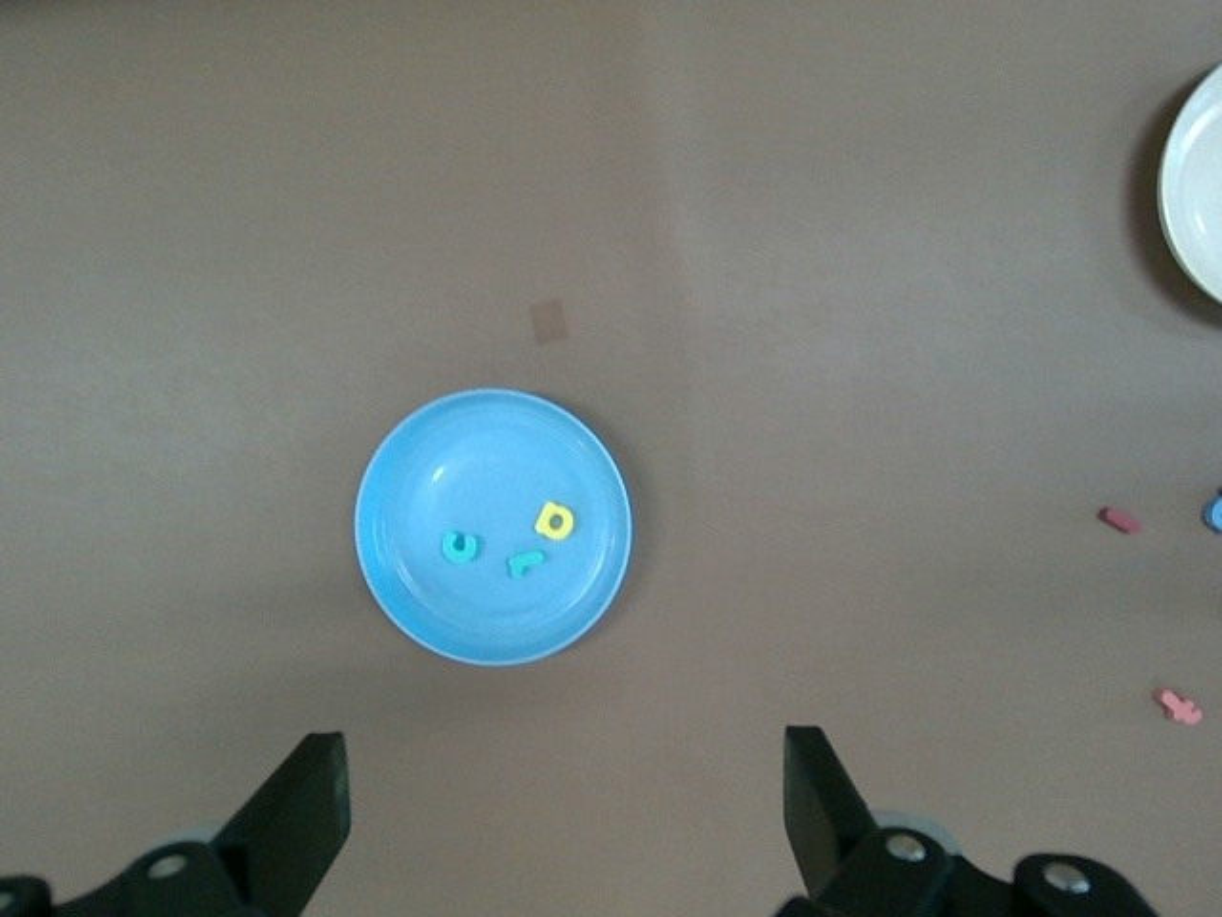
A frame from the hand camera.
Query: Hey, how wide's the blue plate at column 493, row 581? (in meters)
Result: around 0.197 meters
